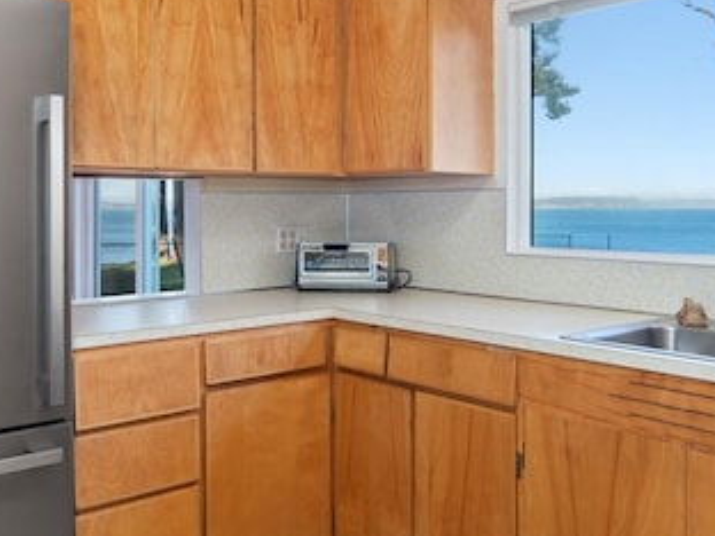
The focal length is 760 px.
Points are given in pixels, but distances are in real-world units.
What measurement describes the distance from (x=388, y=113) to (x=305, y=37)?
430 mm

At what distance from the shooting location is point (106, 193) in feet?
8.97

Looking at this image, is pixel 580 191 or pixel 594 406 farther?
pixel 580 191

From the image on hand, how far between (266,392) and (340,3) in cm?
153

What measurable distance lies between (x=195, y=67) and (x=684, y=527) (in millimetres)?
1913

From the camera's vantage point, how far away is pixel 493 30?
2.84 meters

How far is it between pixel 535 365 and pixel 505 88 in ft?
4.06

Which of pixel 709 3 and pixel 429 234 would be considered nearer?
pixel 709 3

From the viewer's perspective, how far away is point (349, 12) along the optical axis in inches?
114

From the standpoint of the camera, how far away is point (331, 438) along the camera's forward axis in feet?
8.51

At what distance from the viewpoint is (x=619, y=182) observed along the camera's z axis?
2.66 metres

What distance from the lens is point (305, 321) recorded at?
8.26 ft

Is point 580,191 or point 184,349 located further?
point 580,191

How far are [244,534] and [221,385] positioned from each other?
1.55 feet

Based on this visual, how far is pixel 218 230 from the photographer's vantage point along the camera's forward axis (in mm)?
2990

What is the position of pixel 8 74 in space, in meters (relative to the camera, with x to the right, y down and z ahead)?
(-0.82, -0.45, 1.70)

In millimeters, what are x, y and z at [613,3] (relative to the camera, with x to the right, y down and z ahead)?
(847, -889, 2569)

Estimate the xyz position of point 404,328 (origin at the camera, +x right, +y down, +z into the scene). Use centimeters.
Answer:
(14, 18, 235)

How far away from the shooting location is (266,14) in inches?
106

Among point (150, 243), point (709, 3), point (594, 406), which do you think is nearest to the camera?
point (594, 406)

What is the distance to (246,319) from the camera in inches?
92.8

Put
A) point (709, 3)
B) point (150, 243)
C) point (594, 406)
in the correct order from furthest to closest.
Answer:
point (150, 243) > point (709, 3) > point (594, 406)

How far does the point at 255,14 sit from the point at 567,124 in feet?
3.92
